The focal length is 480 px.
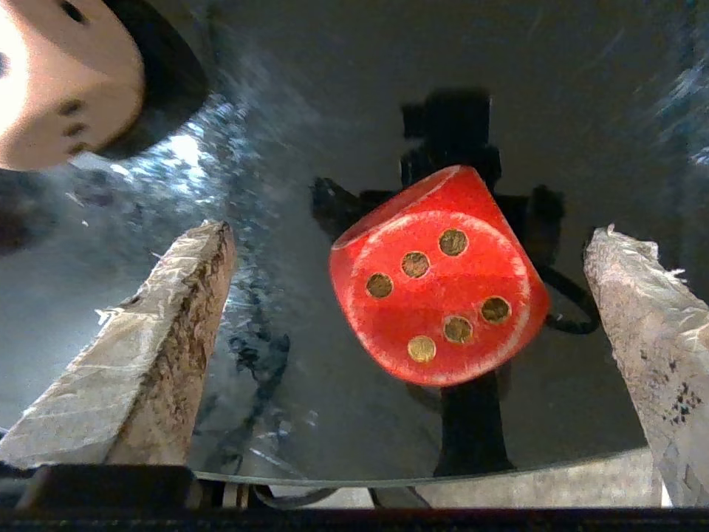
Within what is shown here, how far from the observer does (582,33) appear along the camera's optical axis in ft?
0.492

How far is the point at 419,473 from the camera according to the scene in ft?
0.655

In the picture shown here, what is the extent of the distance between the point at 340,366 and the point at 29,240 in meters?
0.144

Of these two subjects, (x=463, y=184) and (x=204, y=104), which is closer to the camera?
(x=463, y=184)

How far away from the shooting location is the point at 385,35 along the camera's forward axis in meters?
0.161

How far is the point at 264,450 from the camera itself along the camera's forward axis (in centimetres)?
21.1

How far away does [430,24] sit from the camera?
0.158 m

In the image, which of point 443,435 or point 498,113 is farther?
point 443,435

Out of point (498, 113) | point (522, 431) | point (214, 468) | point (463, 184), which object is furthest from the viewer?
point (214, 468)

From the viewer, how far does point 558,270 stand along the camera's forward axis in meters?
0.170

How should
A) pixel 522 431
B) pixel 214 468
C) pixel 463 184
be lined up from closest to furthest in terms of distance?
pixel 463 184 < pixel 522 431 < pixel 214 468

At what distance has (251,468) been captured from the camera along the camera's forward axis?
214 millimetres

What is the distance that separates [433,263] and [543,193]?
0.063 meters

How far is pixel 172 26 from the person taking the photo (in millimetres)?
173

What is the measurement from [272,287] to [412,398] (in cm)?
7.3

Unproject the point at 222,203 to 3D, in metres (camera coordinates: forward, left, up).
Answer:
(0.187, 0.051, 0.024)

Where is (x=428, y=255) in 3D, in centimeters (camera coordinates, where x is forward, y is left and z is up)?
(12.8, -2.0, 0.3)

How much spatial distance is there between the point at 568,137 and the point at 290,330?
126 mm

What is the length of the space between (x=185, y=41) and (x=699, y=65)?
0.175 metres

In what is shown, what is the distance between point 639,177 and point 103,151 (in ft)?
0.654

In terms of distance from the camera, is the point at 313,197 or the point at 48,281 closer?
the point at 313,197

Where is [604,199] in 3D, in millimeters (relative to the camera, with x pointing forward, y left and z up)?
(162, -87, 23)

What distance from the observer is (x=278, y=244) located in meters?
0.186
